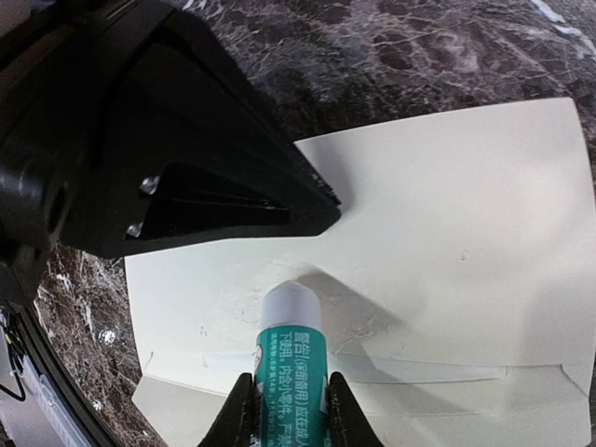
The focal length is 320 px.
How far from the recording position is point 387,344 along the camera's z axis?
0.351 ft

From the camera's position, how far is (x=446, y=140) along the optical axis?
98mm

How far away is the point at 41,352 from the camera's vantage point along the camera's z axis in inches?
9.57

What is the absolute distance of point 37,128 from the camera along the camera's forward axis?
0.034 metres

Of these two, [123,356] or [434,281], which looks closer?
[434,281]

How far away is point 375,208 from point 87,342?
0.220 m

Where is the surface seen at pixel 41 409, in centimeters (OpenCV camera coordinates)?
(-29.6, 22.1, 25.5)

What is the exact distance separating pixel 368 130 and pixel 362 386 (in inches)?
3.78

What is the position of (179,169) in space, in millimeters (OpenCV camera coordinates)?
(-38, -19, 104)

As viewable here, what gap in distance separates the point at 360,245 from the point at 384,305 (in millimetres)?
23

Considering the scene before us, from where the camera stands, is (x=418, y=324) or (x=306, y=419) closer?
(x=306, y=419)

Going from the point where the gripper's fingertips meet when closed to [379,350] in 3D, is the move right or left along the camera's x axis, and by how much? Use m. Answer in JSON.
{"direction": "right", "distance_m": 0.033}

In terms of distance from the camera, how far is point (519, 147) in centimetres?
8.7

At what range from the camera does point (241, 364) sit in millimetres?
131

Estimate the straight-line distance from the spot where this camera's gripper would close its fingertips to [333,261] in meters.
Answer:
0.046

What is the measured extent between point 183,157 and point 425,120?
0.082m

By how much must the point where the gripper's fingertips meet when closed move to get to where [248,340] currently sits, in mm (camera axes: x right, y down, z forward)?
(-18, -3, 35)

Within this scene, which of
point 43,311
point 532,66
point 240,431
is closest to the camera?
point 240,431

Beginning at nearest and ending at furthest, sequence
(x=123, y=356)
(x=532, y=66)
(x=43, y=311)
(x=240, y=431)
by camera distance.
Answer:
1. (x=240, y=431)
2. (x=532, y=66)
3. (x=123, y=356)
4. (x=43, y=311)

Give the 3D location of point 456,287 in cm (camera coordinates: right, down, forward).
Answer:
(5.6, 2.1, 9.6)

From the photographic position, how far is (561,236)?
8.0 centimetres

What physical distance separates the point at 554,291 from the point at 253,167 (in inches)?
4.10

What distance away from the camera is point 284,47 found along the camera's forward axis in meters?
0.128

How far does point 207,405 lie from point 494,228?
151 mm

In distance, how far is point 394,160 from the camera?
106 millimetres

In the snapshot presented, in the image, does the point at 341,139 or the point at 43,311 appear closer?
the point at 341,139

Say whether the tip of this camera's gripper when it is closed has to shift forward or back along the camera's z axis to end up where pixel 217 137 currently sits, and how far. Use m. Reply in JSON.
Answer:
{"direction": "back", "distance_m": 0.029}
